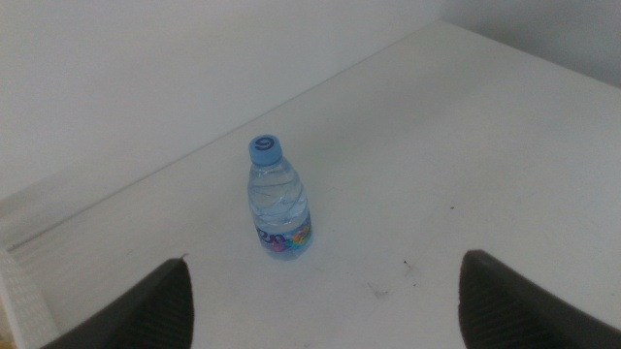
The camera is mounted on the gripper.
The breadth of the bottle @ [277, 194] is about 6.0 cm.
